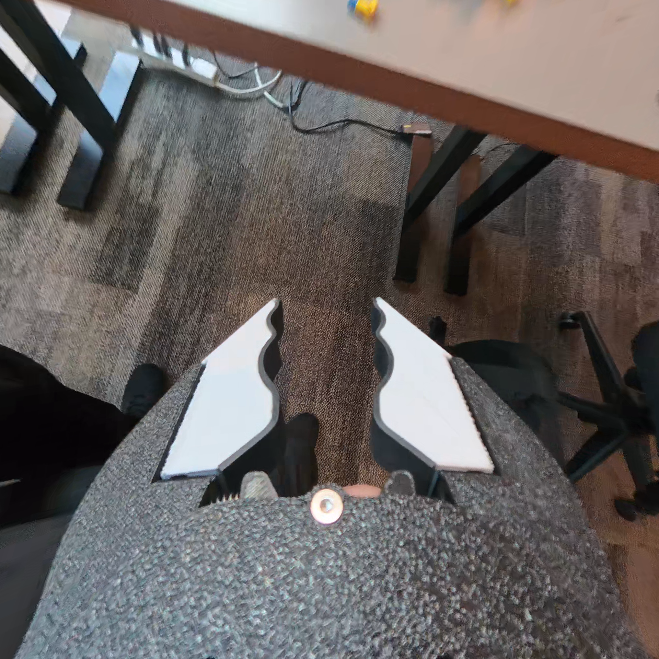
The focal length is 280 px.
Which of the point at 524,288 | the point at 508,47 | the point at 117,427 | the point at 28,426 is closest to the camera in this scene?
the point at 508,47

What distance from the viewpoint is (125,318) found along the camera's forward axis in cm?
81.6

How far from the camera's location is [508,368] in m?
0.504

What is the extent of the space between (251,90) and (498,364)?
1.161 metres

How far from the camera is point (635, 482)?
0.801 metres

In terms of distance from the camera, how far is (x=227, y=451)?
6.5 cm

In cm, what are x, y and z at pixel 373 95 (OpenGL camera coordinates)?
(4.2, 22.4, -26.5)

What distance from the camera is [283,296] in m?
0.892

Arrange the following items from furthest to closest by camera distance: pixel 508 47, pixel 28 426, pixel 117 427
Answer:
pixel 117 427
pixel 28 426
pixel 508 47

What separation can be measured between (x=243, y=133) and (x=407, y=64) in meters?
0.914

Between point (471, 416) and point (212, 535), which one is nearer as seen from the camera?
point (212, 535)

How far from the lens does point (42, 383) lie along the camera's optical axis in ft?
1.249

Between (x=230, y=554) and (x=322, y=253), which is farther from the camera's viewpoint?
(x=322, y=253)

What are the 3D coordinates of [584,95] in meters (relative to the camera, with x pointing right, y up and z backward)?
(0.247, 0.226, -0.267)

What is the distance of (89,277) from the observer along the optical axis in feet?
2.685

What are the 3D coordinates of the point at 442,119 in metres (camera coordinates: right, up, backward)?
(0.114, 0.211, -0.277)

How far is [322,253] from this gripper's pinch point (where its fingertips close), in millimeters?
815

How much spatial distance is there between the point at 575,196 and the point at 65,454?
1698 millimetres

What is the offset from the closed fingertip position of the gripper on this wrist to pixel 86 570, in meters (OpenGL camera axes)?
(-0.040, -0.055, 0.106)

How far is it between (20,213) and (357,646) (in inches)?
49.68

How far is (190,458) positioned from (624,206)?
171.3 centimetres

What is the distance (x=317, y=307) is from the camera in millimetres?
903

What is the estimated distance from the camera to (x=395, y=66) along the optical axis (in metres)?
0.242

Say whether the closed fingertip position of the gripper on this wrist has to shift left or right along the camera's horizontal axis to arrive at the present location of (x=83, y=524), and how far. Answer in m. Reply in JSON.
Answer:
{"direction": "left", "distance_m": 0.046}

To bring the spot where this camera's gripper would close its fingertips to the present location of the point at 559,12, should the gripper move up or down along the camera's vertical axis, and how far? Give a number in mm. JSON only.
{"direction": "up", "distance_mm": 307}

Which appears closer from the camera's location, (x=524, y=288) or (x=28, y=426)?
(x=28, y=426)

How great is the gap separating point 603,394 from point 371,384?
673 millimetres
